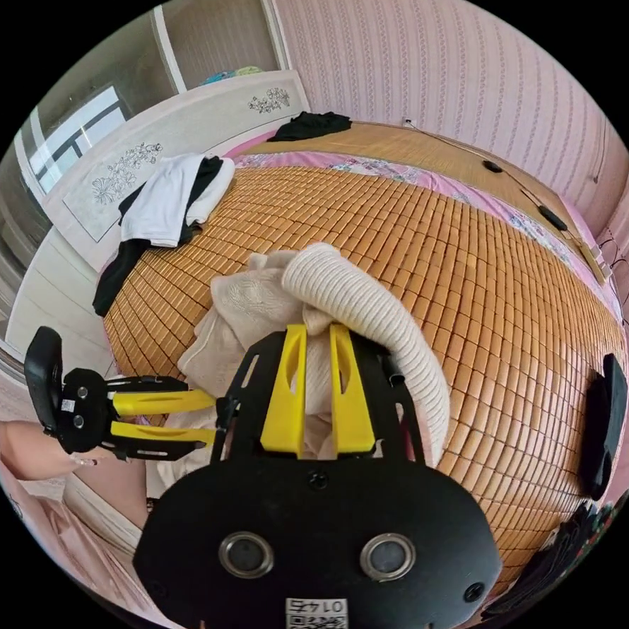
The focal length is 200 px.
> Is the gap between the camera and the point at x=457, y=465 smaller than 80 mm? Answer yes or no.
No.
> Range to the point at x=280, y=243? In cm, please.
About 43.7 cm.
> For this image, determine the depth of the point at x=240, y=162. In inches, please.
Somewhere near 34.8 in.
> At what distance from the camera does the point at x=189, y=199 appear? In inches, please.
Its depth is about 17.8 in.
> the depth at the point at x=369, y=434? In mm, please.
I'd say 58 mm.
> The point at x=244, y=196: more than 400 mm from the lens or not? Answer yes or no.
Yes.
